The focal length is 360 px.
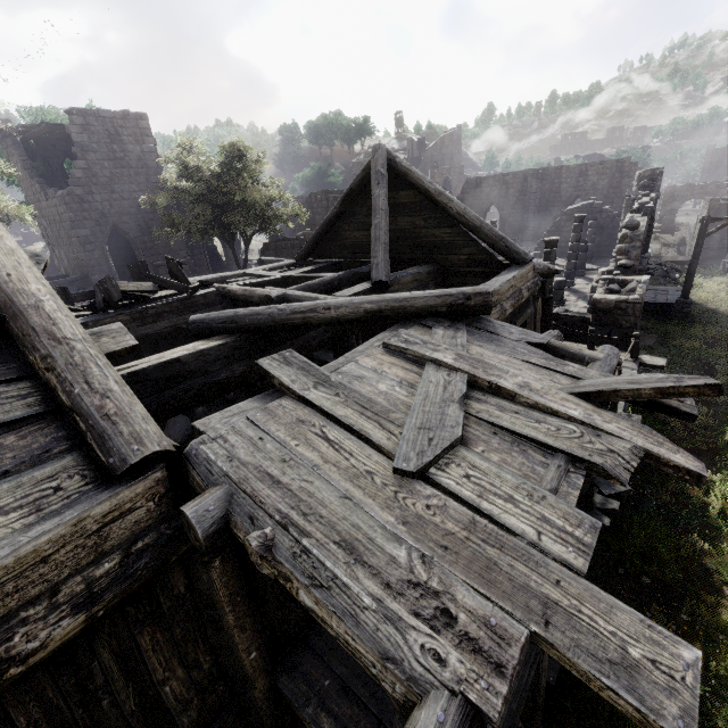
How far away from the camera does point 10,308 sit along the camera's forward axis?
3.15 meters

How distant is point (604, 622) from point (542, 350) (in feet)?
11.3

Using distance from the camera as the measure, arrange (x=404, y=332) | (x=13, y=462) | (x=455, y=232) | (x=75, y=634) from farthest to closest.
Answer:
(x=455, y=232) > (x=404, y=332) > (x=13, y=462) > (x=75, y=634)

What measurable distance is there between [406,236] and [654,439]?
8994 millimetres

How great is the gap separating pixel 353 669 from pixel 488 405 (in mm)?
3283

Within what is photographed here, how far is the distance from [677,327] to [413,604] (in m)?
19.6

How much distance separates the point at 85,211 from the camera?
795 inches

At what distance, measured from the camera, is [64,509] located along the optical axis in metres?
2.48

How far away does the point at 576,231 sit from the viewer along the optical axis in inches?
796

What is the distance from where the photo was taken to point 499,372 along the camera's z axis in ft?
13.5

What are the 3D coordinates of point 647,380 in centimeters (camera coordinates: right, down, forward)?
(295, 17, 378)

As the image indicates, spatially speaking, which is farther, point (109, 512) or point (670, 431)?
point (670, 431)

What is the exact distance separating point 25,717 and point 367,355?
3956 millimetres

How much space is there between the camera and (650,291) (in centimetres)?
2027

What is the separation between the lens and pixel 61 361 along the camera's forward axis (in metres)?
2.96

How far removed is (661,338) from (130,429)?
20.1 meters

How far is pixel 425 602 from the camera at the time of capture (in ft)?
6.81

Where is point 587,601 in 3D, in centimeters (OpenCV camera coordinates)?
(130, 138, 212)

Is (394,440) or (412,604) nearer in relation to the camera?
(412,604)

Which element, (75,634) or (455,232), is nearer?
(75,634)

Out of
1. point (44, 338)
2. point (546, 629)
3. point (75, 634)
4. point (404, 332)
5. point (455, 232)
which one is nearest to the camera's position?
point (546, 629)

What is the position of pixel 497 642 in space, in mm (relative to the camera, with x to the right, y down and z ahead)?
(707, 1472, 1927)

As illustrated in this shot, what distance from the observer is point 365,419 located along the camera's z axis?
10.9 feet
